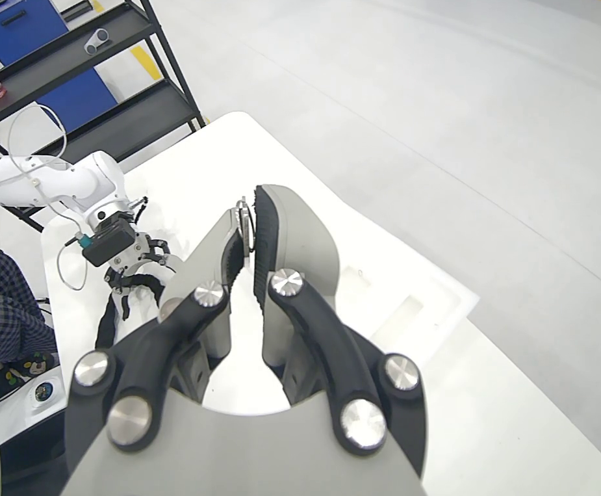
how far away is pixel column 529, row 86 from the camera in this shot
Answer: 145.7 cm
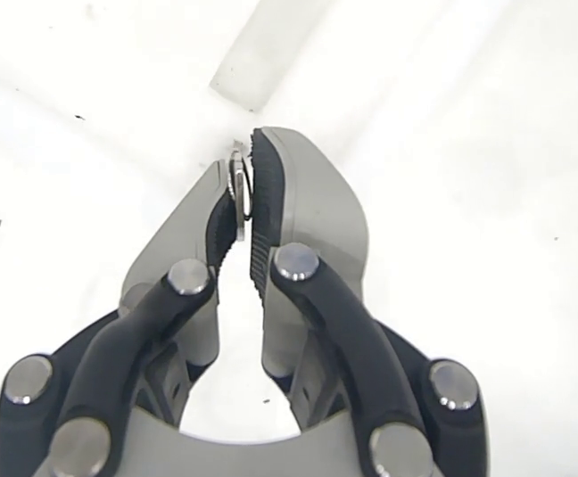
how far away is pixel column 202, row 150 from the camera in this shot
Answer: 16.0 cm
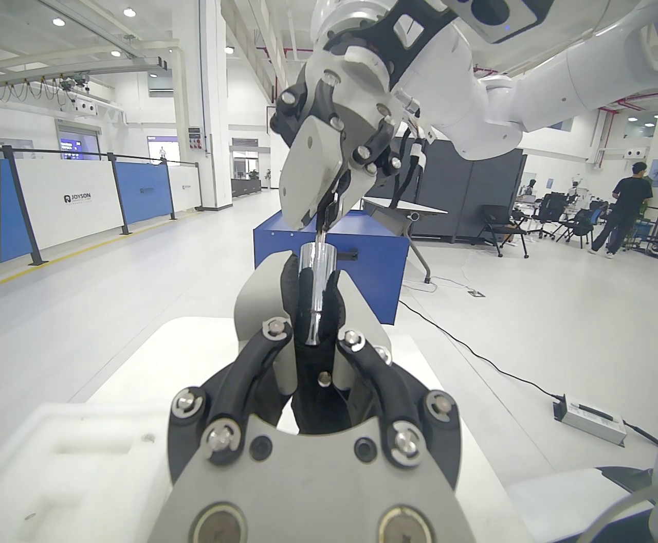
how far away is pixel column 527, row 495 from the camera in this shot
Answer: 48.1 cm
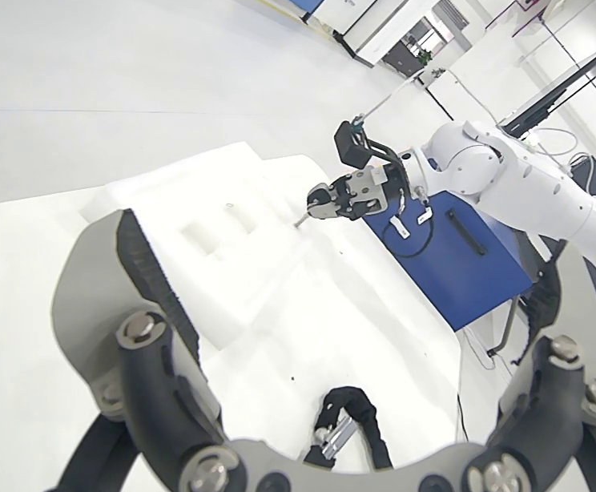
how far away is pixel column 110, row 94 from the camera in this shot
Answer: 156.6 cm
